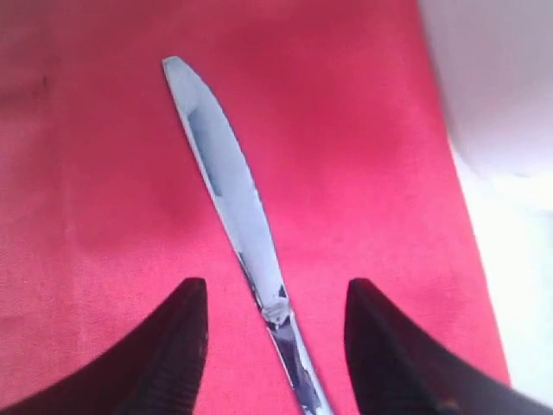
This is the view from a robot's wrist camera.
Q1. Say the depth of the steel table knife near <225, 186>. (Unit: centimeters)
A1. 15.1 centimeters

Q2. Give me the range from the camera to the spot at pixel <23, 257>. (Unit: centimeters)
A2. 13.5 centimeters

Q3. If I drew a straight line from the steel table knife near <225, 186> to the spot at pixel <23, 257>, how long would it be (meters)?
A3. 0.067 meters

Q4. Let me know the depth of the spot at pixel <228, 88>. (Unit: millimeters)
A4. 159 millimeters

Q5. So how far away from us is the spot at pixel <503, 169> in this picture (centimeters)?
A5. 16.0 centimeters

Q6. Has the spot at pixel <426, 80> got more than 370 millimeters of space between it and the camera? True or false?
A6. false

